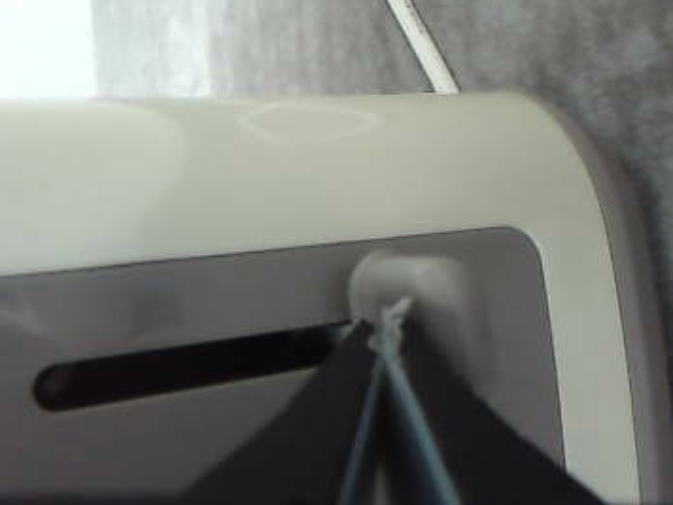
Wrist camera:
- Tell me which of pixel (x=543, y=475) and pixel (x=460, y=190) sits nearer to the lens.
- pixel (x=543, y=475)
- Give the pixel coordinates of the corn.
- not in the image
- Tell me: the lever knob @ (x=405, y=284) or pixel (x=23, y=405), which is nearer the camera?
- pixel (x=23, y=405)
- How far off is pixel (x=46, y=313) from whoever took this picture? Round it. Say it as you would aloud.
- five inches
